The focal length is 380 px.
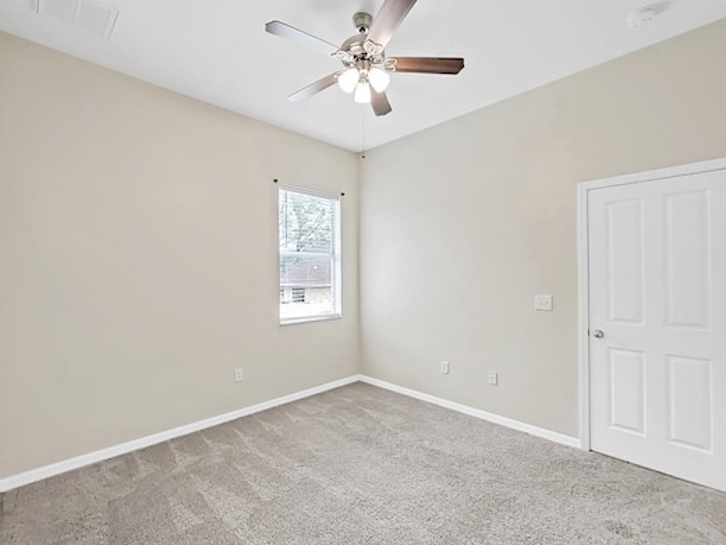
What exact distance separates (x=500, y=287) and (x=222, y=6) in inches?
114

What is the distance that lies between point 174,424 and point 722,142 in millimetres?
4304

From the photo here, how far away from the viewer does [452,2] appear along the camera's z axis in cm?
212

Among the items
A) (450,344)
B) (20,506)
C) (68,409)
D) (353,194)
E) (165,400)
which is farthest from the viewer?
(353,194)

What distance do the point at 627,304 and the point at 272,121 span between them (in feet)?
11.1

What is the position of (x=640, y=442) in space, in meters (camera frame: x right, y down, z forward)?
(1.91, 1.17, 2.68)

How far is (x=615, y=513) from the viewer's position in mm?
2184

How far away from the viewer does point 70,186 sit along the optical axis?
101 inches

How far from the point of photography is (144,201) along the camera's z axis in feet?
9.58

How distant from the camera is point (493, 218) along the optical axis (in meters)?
3.45

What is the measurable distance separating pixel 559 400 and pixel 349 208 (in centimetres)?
292

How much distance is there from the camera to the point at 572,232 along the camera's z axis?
2.98 meters

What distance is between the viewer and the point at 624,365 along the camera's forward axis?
2754 mm

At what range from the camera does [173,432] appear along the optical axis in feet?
10.1

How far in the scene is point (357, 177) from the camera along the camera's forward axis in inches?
184

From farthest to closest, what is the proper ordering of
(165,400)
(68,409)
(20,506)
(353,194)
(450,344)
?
(353,194) > (450,344) > (165,400) > (68,409) > (20,506)

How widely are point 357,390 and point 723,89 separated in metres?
3.82

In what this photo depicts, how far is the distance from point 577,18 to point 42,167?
3.49 m

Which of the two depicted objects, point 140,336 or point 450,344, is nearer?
point 140,336

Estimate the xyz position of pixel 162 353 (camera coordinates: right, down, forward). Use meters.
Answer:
(-1.63, 0.65, 3.03)

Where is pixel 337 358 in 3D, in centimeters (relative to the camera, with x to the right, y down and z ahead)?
(-30, 101, 444)

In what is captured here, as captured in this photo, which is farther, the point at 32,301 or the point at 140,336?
the point at 140,336

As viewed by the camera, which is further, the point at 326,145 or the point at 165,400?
the point at 326,145
